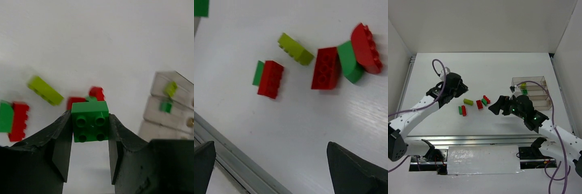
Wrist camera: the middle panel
<question>distance from fingertips to the metal rail seen at column 263, row 184, in inches? Number only.</question>
<answer>9.4</answer>
